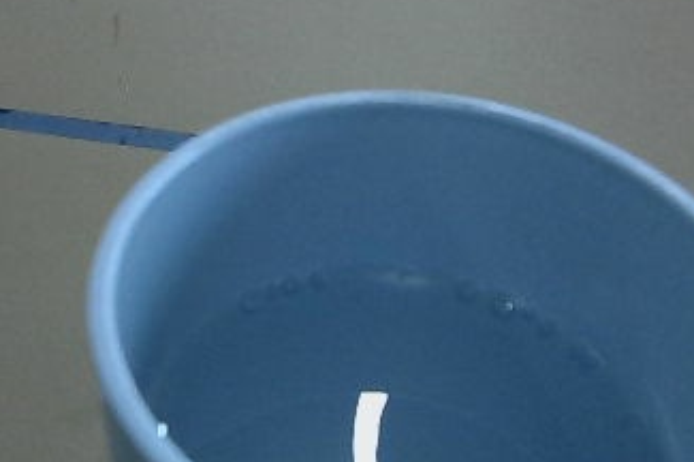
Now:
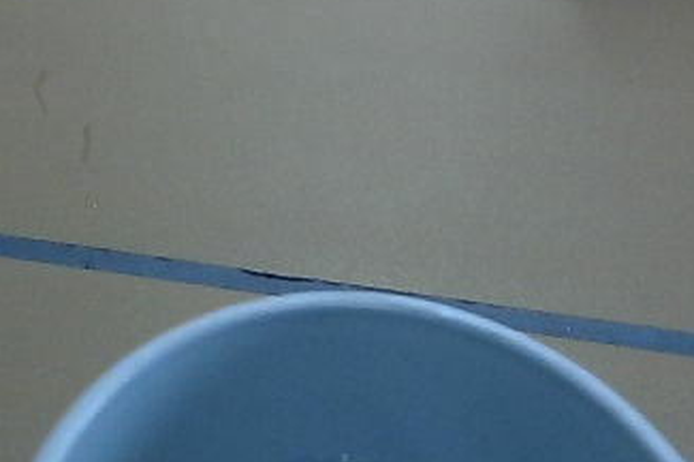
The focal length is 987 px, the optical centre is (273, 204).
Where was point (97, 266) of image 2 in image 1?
[131, 142]
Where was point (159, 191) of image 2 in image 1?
[189, 74]
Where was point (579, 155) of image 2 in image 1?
[606, 41]
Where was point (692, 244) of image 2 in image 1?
out of view
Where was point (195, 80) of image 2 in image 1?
out of view
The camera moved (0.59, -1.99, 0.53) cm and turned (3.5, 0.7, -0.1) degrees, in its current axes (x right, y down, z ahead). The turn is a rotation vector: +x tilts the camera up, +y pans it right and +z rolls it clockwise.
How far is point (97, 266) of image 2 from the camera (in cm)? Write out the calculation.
Match in image 1: (131, 142)
Lens distortion: small
With the camera's turn undone = (131, 142) rotated by (-3.5, -0.7, 0.1) degrees = (119, 202)
Parallax in y = 202 - 266 = -64 px
Pixels from centre = 202 - 204 = -2 px
Depth = (focal length × move down - pixels from centre × move ahead) / parallax = (987 × (-1.99) - (-2) × 0.53) / (-64) = (-1964.13 - (-1.06)) / (-64) = -1963.07 / (-64) = 30.7 cm
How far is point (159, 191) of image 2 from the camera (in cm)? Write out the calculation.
Match in image 1: (189, 74)
Lens distortion: small
With the camera's turn undone = (189, 74) rotated by (-3.5, -0.7, 0.1) degrees = (178, 135)
Parallax in y = 135 - 191 = -56 px
Pixels from centre = 135 - 204 = -69 px
Depth = (focal length × move down - pixels from centre × move ahead) / parallax = (987 × (-1.99) - (-69) × 0.53) / (-56) = (-1964.13 - (-36.57)) / (-56) = -1927.56 / (-56) = 34.4 cm
